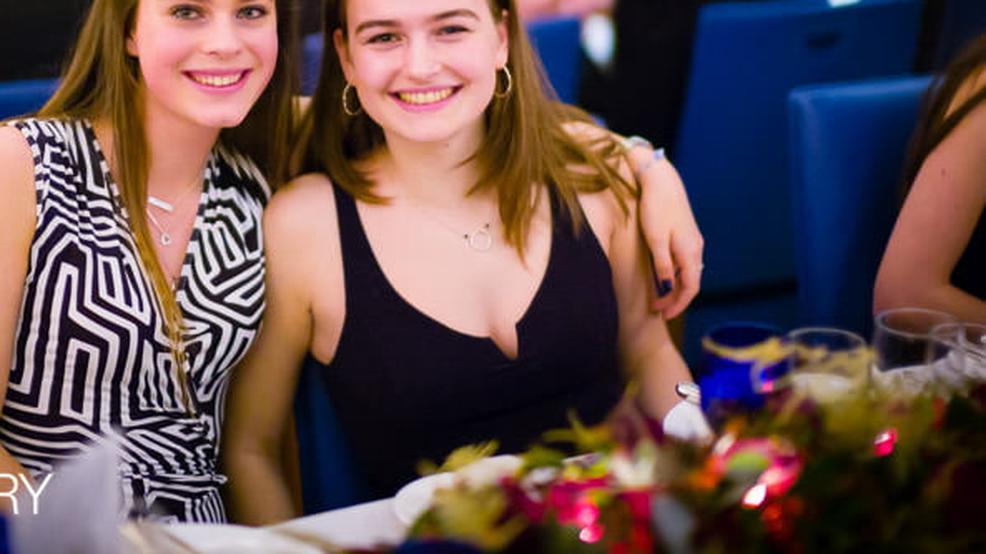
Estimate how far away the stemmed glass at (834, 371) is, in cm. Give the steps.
Edge pixels: (789, 342), (865, 342)
True size ≈ 7.5 cm
Size in pixels = 865 - 789 = 76 px
Focal length ≈ 1310 px
Distance from the camera = focal length * true size / size in pixels = 1310 * 7.5 / 76 = 129.3 cm
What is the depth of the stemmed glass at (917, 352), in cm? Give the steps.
Edge pixels: (873, 347), (950, 347)
True size ≈ 8.6 cm
Size in pixels = 950 - 873 = 77 px
Distance from the camera = focal length * true size / size in pixels = 1310 * 8.6 / 77 = 146.3 cm
